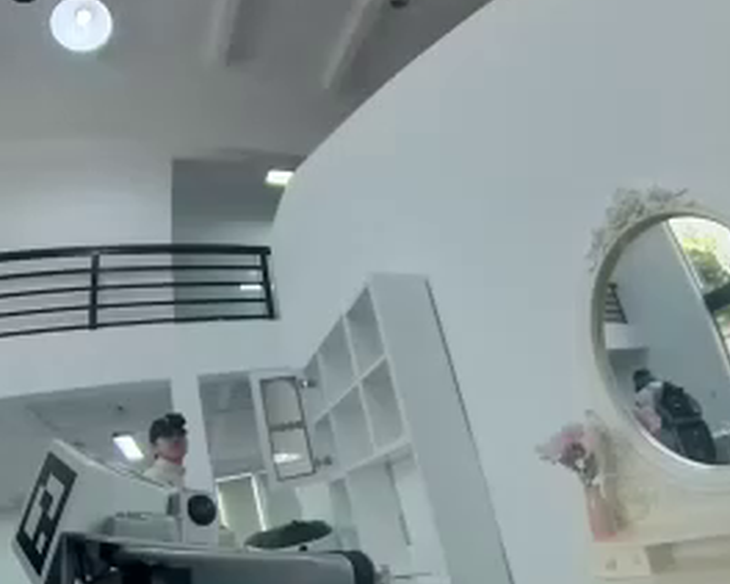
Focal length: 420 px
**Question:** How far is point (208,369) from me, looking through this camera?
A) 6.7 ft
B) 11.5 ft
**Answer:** B) 11.5 ft

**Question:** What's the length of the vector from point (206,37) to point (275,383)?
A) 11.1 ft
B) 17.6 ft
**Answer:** B) 17.6 ft

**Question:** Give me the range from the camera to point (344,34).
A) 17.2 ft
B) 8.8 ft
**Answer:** A) 17.2 ft

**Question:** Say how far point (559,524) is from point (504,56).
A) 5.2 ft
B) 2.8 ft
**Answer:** A) 5.2 ft

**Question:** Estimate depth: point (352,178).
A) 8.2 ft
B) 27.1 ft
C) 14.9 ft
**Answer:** A) 8.2 ft

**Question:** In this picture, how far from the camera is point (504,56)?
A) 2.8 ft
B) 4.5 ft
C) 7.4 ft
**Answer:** B) 4.5 ft

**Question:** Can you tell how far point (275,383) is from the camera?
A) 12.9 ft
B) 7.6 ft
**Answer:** B) 7.6 ft

